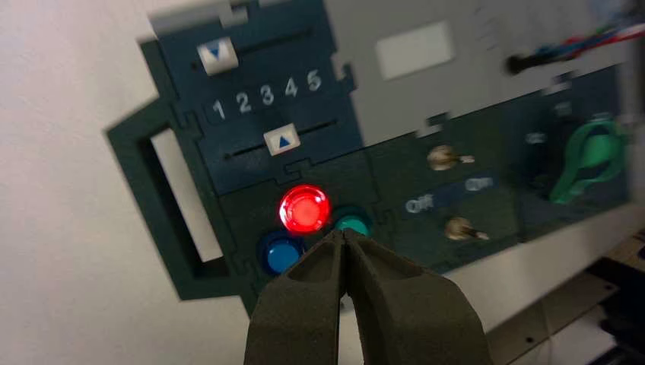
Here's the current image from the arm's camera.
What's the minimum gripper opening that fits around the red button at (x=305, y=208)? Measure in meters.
0.032 meters.
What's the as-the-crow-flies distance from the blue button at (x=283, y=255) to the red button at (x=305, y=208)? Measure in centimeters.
3.3 centimeters.
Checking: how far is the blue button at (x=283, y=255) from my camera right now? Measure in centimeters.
20.9 centimeters.
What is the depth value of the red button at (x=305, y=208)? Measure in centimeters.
20.7 centimeters.
